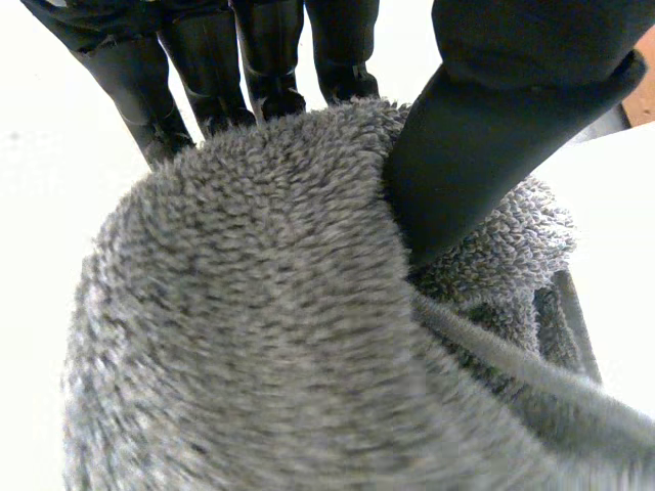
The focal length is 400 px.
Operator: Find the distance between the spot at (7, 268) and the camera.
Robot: around 52.1 cm
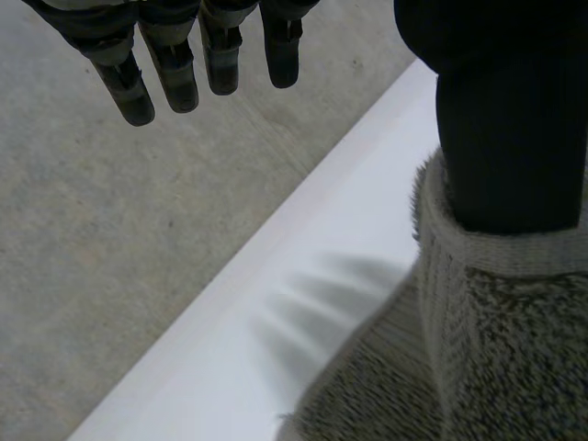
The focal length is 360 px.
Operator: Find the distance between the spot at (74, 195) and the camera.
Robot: around 46.9 cm
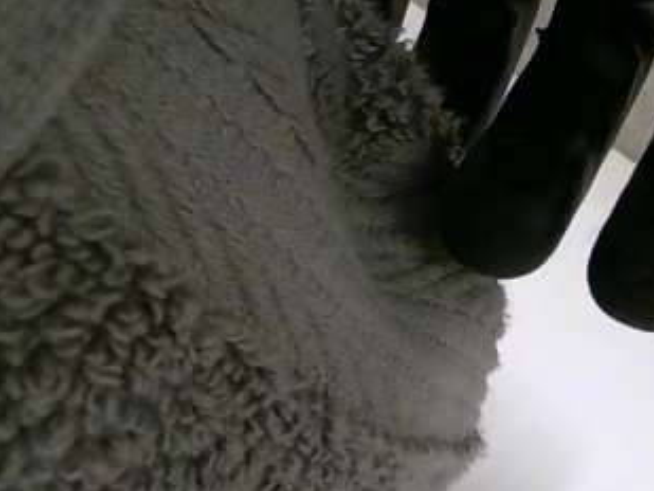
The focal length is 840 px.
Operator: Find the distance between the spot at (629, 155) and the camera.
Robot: around 65.6 cm
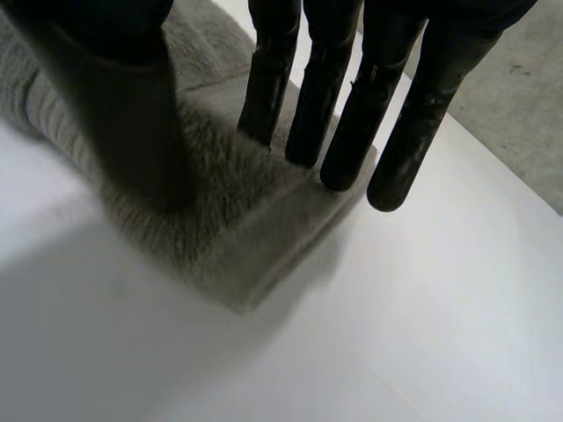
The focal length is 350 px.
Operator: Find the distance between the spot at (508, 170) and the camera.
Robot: around 54.8 cm
